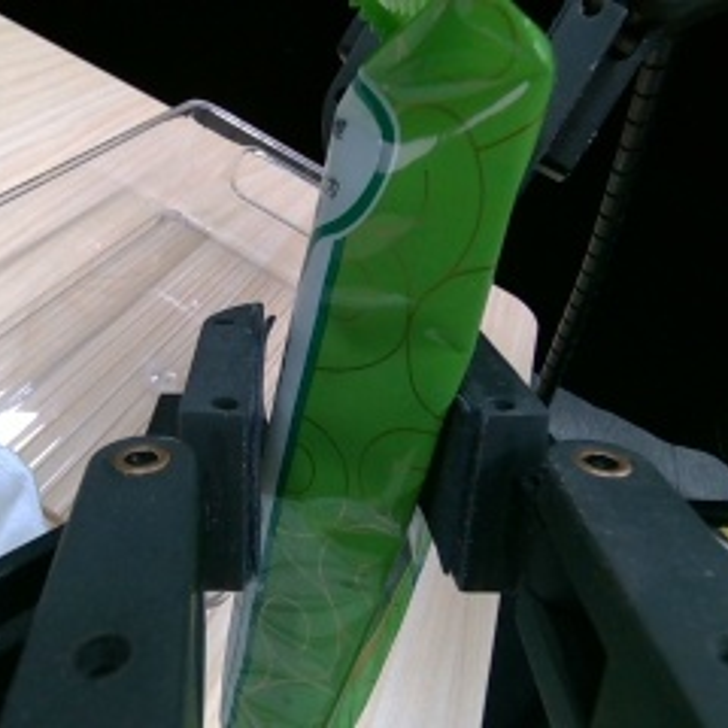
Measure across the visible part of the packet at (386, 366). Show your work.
Actual size ≈ 2.2 cm
Edges: (289, 346), (458, 381)
Size in the image = sqrt((458 - 289)^2 + (381 - 346)^2) = 173 px
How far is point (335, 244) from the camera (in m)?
0.08
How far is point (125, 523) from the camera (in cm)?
6.4
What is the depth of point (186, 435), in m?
0.08
